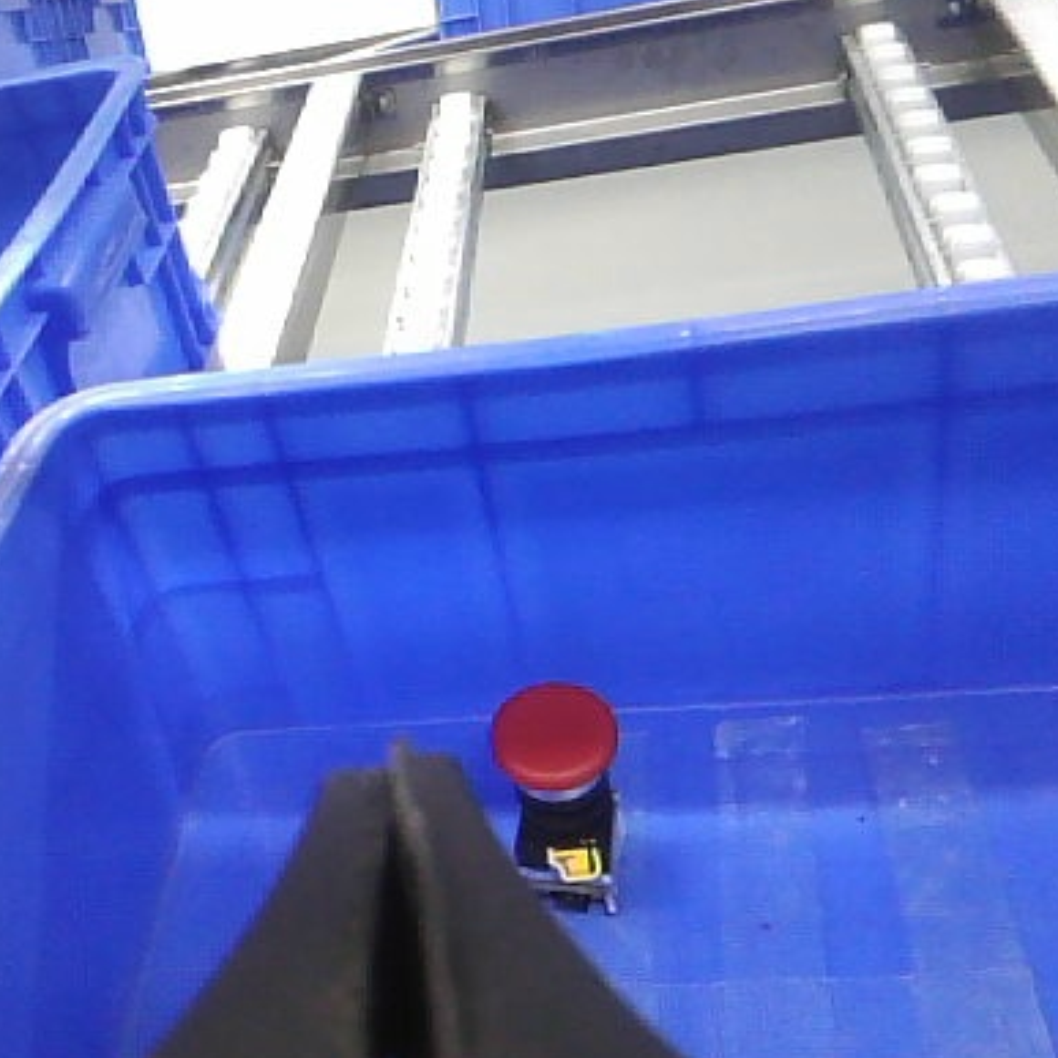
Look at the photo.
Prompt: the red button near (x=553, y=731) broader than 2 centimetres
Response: yes

